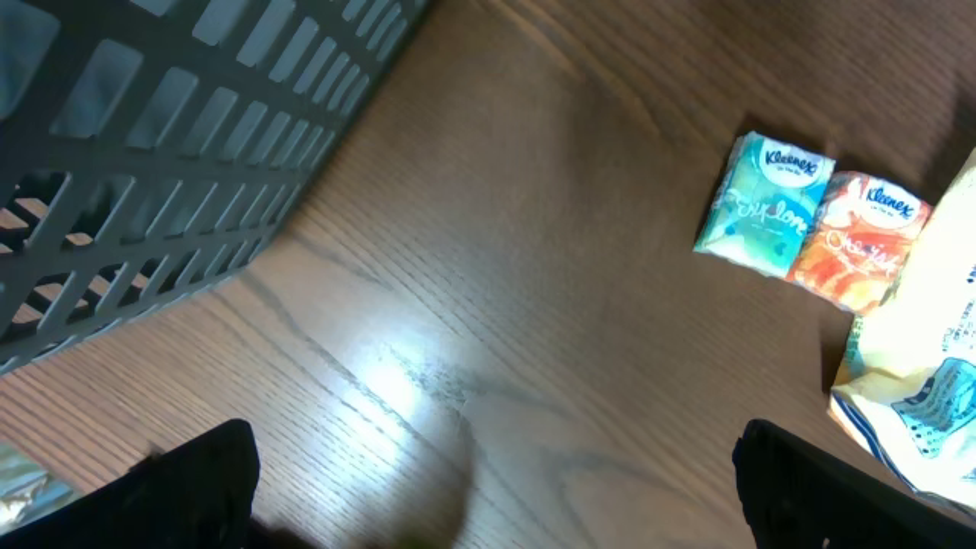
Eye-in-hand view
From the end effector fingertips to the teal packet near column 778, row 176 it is 26.5 cm.
